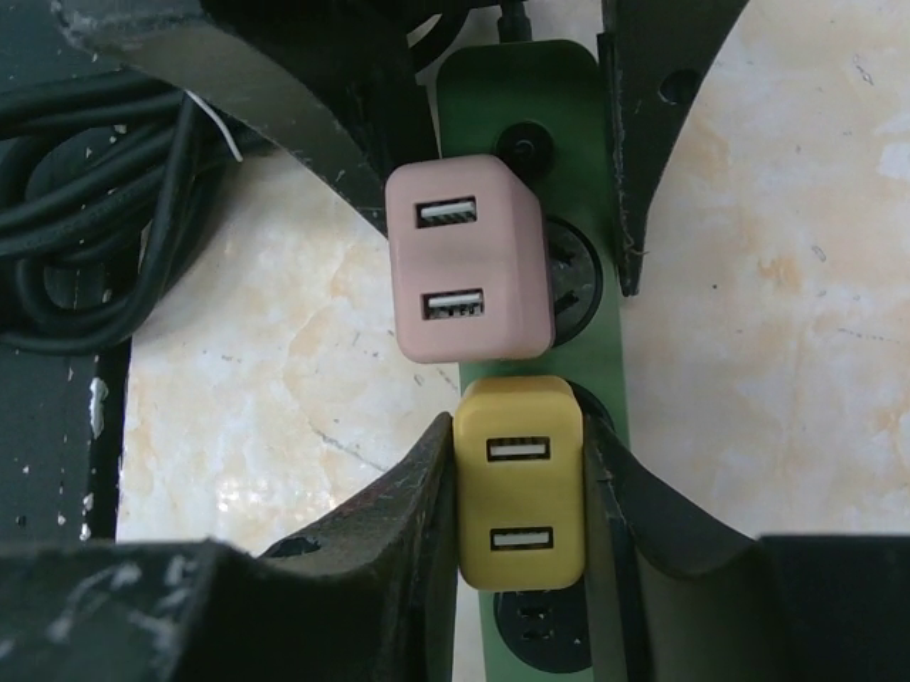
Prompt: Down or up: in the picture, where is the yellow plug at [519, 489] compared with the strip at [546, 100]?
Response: down

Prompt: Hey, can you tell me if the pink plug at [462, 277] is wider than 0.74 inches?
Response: yep

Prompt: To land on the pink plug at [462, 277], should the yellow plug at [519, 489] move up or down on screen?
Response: up

